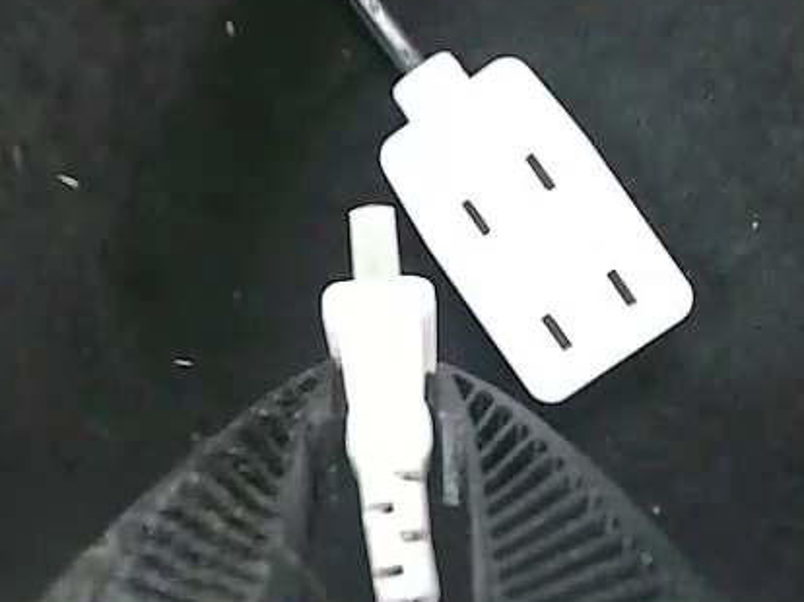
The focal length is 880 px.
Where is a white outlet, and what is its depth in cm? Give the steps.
Location: (538, 228)
Endpoints: (420, 67), (625, 360)
Size in pixels = sqrt((625 - 420)^2 + (360 - 67)^2) = 358 px
Actual size ≈ 5.9 cm
Distance = focal length * actual size / size in pixels = 880 * 5.9 / 358 = 14.5 cm
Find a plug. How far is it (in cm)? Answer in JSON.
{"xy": [377, 307], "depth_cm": 12.8}
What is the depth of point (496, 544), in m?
0.09
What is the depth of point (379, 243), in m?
0.13
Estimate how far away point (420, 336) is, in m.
0.13
